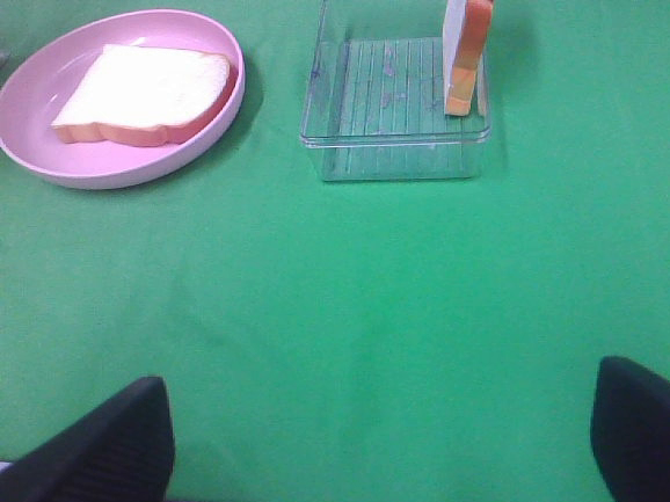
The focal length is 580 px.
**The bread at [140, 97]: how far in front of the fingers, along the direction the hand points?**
37.9 cm

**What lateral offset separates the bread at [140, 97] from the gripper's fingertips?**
Left 17.4 cm

